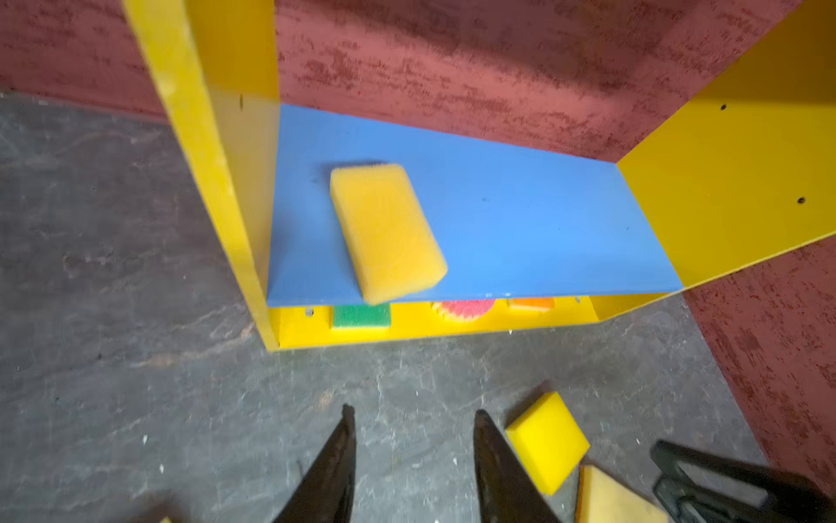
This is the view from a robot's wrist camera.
Which object is more distant from the gripper's fingertips, the bright yellow sponge at (399, 262) or the green sponge at (352, 317)? The green sponge.
Looking at the photo, should the gripper move up or down to decrease its distance from the cream rectangular foam sponge at (608, 504)? Down.
From the camera's view, to reach the cream rectangular foam sponge at (608, 504), which way must the green sponge at (352, 317) travel horizontally? Right.
Does the cream rectangular foam sponge at (608, 504) lie closer to the camera than the bright yellow sponge at (399, 262), or farther from it? Farther.
